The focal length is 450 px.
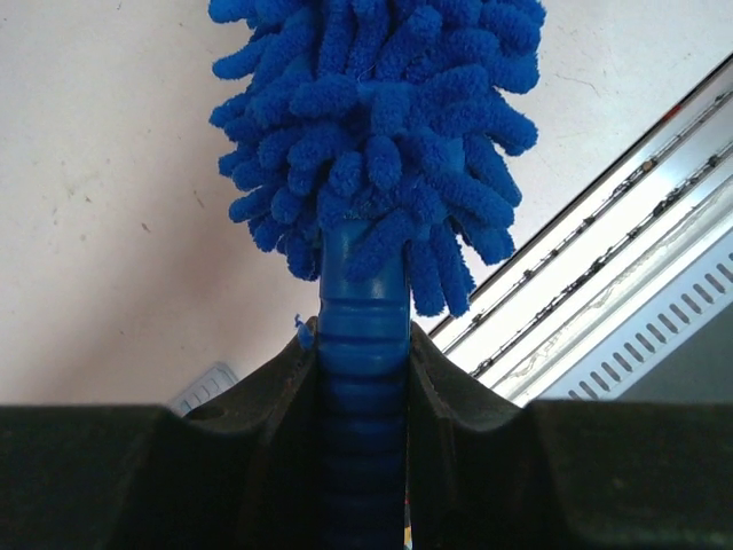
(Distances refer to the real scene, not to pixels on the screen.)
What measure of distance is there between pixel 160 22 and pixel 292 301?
0.27m

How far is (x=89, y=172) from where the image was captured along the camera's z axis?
0.40 metres

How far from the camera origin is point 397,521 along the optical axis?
11.2 centimetres

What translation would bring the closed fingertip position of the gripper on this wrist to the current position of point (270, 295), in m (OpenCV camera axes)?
(-0.080, 0.000, 0.233)

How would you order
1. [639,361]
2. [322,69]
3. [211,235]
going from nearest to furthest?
1. [322,69]
2. [639,361]
3. [211,235]

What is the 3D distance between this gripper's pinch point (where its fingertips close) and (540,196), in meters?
0.26

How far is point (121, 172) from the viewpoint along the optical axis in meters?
0.40

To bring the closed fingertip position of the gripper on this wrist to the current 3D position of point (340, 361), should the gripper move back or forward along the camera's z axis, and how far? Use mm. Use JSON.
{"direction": "back", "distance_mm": 33}

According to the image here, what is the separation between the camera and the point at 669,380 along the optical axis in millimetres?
339

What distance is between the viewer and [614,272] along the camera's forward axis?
34.3cm

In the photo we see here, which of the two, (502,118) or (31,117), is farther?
(31,117)

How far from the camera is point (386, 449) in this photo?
0.386 feet

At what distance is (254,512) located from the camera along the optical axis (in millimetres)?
60

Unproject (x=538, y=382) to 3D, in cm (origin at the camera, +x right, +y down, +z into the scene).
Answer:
(13.5, 8.5, 35.3)

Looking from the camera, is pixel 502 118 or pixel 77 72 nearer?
pixel 502 118

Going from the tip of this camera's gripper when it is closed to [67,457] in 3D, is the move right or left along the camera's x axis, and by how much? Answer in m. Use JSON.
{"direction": "left", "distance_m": 0.019}

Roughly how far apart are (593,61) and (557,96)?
0.122ft

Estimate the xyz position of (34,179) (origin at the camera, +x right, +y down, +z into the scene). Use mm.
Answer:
(-307, -88, 412)

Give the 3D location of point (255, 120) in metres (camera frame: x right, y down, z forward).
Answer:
(-0.028, -0.038, 0.112)

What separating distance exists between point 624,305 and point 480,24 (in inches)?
11.89

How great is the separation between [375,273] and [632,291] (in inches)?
12.00

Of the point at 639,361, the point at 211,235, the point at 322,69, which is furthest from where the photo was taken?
the point at 211,235

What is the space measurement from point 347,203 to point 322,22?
0.05m

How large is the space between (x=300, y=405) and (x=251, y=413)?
0.049 ft

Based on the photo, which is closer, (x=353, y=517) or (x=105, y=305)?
(x=353, y=517)

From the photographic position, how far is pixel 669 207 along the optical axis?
33.7cm

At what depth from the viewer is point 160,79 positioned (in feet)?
1.29
